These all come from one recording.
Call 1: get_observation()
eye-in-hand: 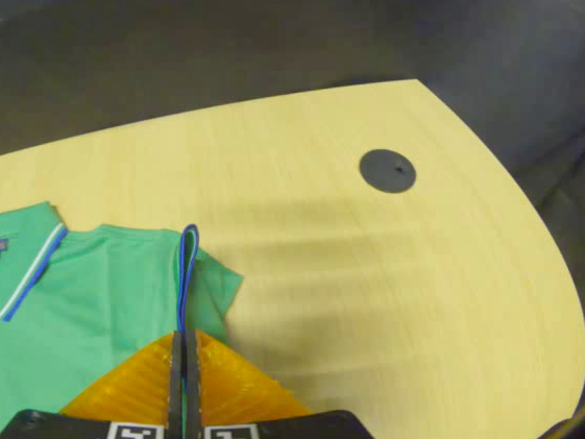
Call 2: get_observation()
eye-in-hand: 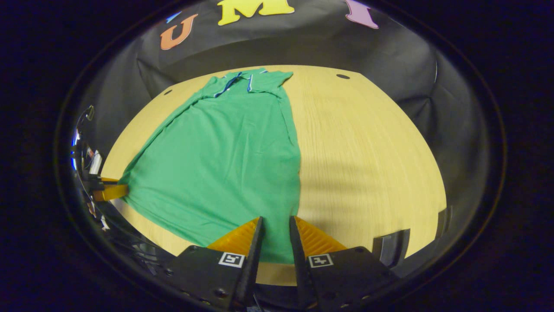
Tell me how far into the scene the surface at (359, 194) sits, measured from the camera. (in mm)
157 mm
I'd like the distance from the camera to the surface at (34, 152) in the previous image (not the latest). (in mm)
289 mm
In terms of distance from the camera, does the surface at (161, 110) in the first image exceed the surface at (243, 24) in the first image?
Yes
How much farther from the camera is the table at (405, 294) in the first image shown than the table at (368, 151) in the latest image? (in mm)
37 mm
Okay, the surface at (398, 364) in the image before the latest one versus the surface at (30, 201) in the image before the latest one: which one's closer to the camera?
The surface at (398, 364) in the image before the latest one
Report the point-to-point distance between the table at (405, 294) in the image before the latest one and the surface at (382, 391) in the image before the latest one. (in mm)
79 mm
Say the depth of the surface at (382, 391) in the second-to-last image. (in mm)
192 mm
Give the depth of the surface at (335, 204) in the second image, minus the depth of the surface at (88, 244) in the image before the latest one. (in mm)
-74 mm
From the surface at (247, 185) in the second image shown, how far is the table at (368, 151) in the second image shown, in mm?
197 mm
